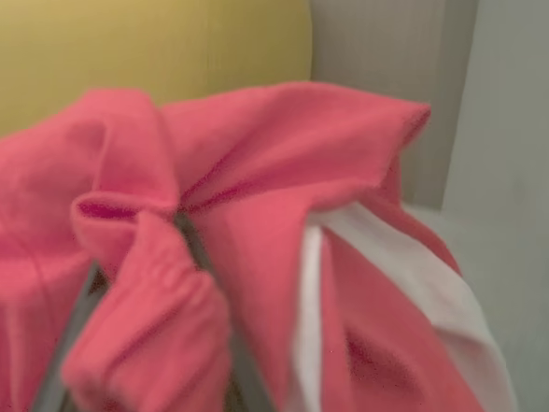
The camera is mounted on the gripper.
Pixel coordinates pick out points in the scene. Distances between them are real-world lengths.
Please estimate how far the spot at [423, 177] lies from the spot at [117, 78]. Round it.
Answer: 21 inches
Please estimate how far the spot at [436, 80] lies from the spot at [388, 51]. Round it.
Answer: 3 inches
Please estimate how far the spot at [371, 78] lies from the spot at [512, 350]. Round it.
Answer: 22 inches
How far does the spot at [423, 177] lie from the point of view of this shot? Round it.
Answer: 34 inches
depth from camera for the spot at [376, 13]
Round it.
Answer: 31 inches
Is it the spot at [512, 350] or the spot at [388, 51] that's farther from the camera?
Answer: the spot at [388, 51]
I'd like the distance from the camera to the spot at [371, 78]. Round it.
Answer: 32 inches
